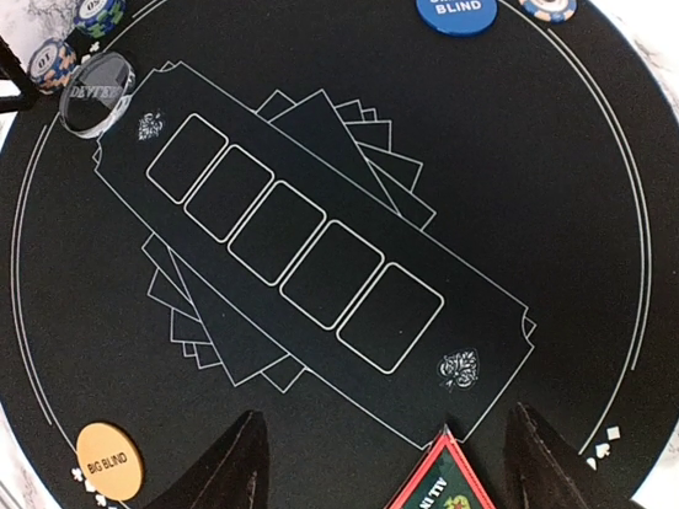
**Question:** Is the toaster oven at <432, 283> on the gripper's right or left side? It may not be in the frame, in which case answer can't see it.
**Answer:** can't see it

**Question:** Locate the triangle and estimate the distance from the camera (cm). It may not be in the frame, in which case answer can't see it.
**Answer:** <443, 493>, 17.5 centimetres

